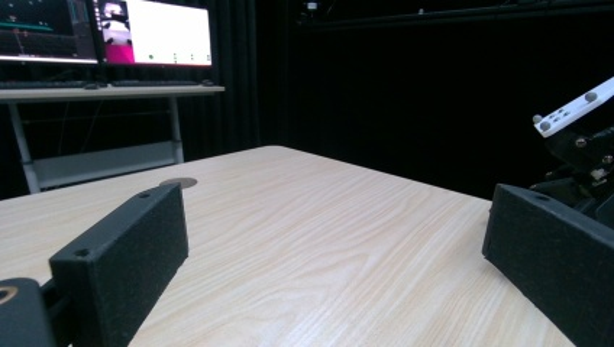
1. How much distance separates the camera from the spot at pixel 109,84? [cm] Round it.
About 165 centimeters.
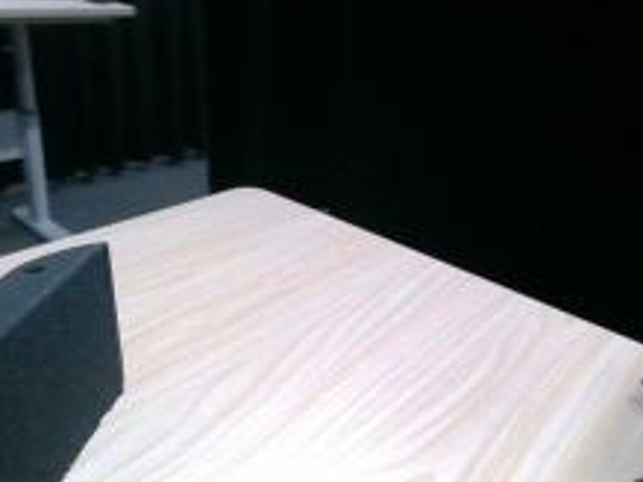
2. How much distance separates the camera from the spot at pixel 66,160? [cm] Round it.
About 246 centimeters.
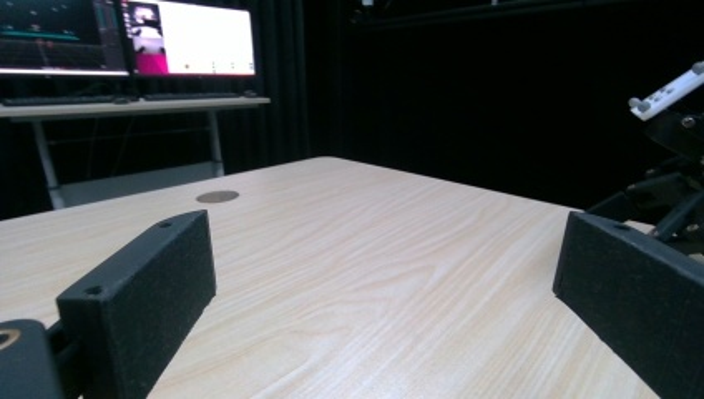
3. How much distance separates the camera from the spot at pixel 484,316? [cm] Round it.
About 22 centimeters.
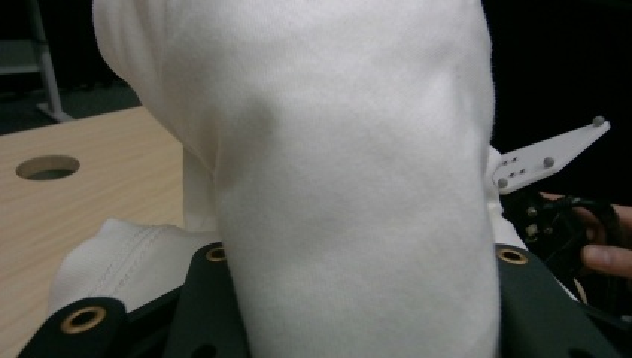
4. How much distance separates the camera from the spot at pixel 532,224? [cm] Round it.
About 24 centimeters.
